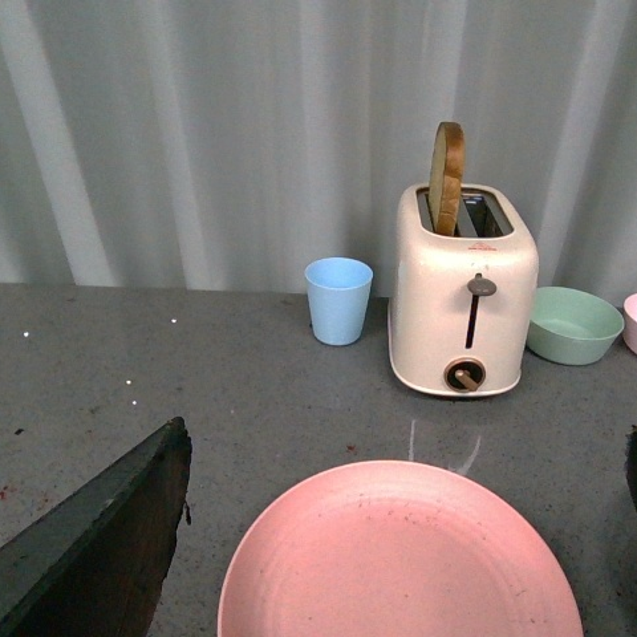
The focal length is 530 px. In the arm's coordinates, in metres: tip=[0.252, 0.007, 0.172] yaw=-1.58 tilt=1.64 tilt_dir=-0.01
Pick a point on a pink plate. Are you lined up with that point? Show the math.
Pink plate: pixel (400, 559)
Spot straight below the gripper: below the picture
Error right in the picture ≈ 0.028 m
Error up in the picture ≈ 0.193 m
Picture right, in the arm's axes = (cos(yaw), sin(yaw)) = (cos(-1.58), sin(-1.58)) = (-0.009, -1.000)
Picture up, in the arm's axes = (-sin(yaw), cos(yaw)) = (1.000, -0.009)
Move = error right × picture right + error up × picture up = 0.028 × (-0.009, -1.000) + 0.193 × (1.000, -0.009) = (0.193, -0.030) m
New position = tip + move = (0.252, 0.007) + (0.193, -0.030) = (0.445, -0.023) m
Length of the move = √(0.193² + (-0.030)²) = 0.195 m
Lined up (within 0.02 m)? 0.195 ≥ 0.02, so no
